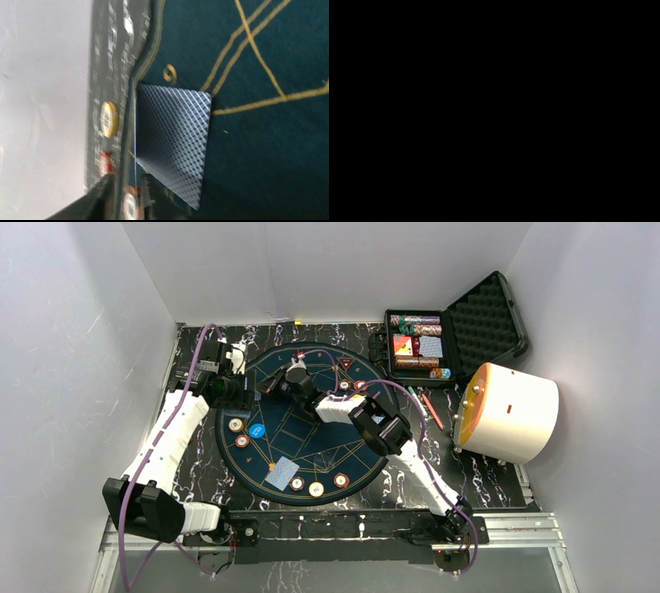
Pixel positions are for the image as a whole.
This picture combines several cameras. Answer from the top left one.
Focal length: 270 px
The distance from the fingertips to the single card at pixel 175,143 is 1.6in.
